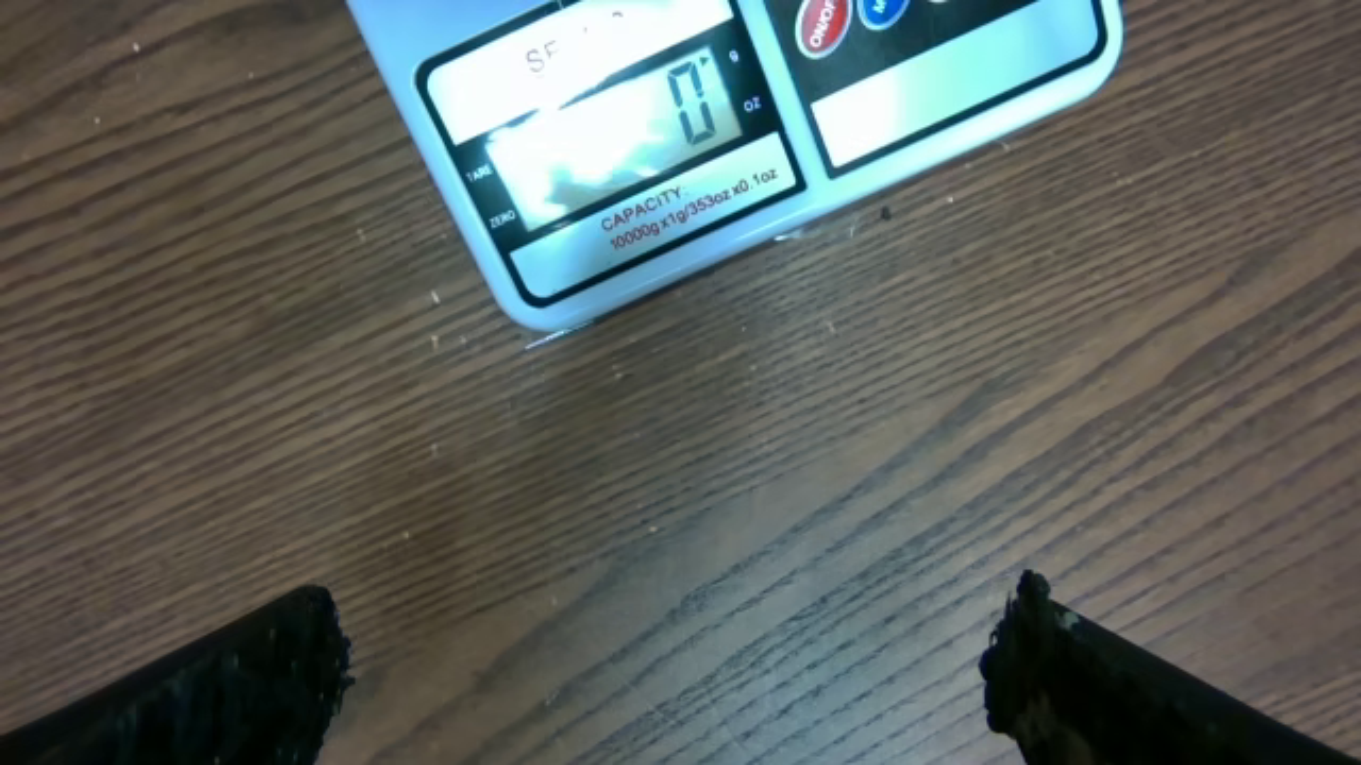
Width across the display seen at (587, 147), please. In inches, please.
approx. 0.8 in

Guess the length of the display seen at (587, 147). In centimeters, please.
approx. 5.2 cm

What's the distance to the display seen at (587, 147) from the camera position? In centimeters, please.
approx. 14.8 cm

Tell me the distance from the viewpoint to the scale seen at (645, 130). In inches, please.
approx. 5.8 in

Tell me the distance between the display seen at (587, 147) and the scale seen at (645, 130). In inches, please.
approx. 0.5 in

